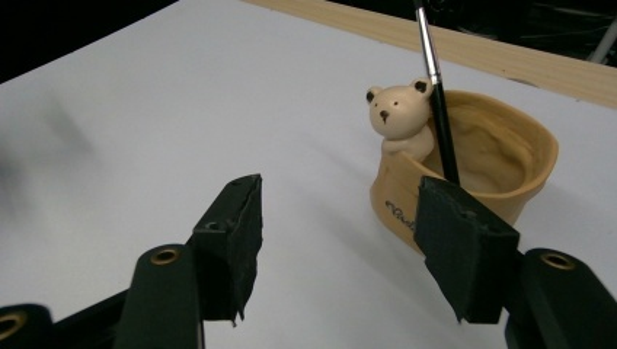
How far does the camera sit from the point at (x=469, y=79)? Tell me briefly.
The point at (x=469, y=79) is at a depth of 11.9 in.
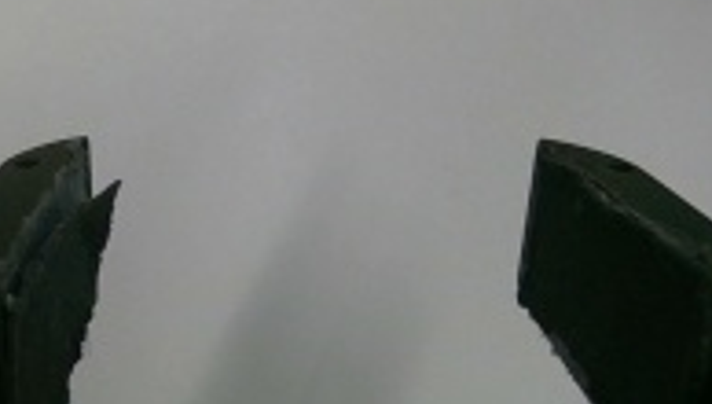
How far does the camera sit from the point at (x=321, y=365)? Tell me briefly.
The point at (x=321, y=365) is at a depth of 7.4 in.
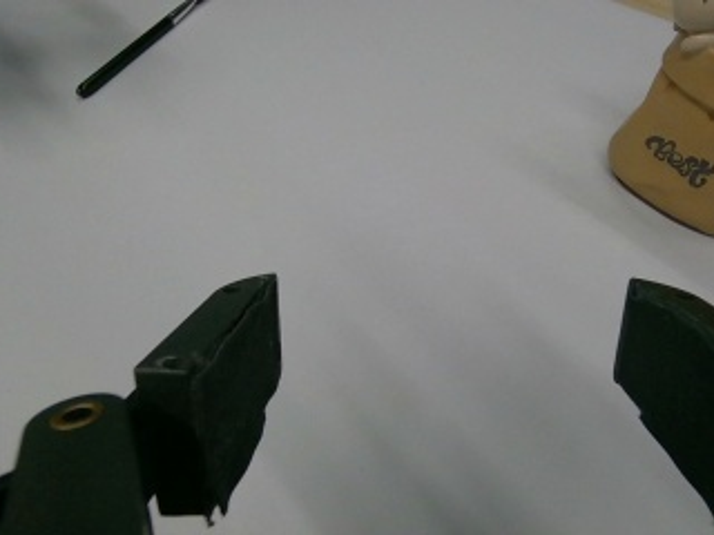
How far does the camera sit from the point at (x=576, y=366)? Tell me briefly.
The point at (x=576, y=366) is at a depth of 7.1 in.
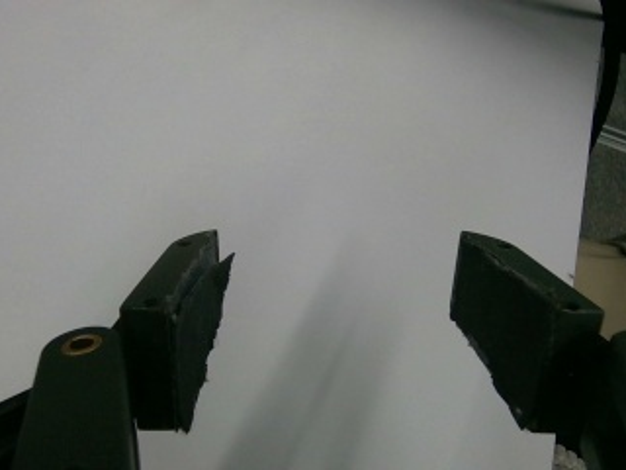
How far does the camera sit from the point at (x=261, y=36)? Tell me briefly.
The point at (x=261, y=36) is at a depth of 11.7 in.
